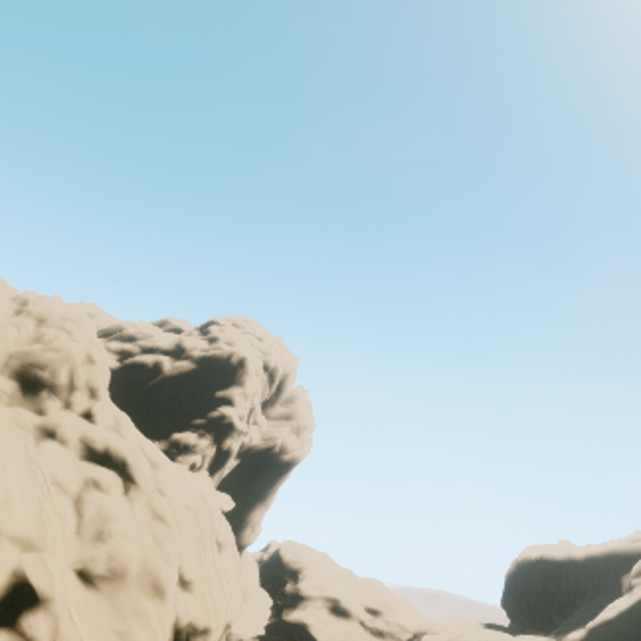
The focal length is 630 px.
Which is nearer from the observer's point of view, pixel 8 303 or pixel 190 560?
pixel 190 560

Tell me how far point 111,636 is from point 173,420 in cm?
2766

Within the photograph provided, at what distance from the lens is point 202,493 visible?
39.5 m

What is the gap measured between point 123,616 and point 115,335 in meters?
32.9

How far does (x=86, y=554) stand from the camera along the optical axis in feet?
95.8

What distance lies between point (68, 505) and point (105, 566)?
13.9 feet

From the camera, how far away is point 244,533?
227ft

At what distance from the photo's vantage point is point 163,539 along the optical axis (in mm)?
32148

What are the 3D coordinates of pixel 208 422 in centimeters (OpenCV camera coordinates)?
(-984, 928, 5427)

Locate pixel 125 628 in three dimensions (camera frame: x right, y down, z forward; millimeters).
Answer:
(-9144, 14410, 27135)

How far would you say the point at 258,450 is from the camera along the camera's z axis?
208 ft

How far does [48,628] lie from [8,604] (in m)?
2.10

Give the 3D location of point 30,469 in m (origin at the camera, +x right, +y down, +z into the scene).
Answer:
(-15.15, 7.95, 31.71)

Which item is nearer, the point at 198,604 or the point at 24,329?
the point at 198,604

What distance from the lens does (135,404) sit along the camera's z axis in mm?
52633

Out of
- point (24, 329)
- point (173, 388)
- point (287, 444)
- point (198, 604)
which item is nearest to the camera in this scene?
point (198, 604)

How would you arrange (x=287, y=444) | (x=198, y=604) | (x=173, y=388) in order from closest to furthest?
(x=198, y=604) → (x=173, y=388) → (x=287, y=444)

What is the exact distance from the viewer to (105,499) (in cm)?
3273

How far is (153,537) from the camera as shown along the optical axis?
32009 millimetres

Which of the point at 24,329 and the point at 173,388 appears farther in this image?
the point at 173,388

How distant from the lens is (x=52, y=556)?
28.2 metres

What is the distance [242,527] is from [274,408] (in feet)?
46.2

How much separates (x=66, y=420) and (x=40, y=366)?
4.94 m
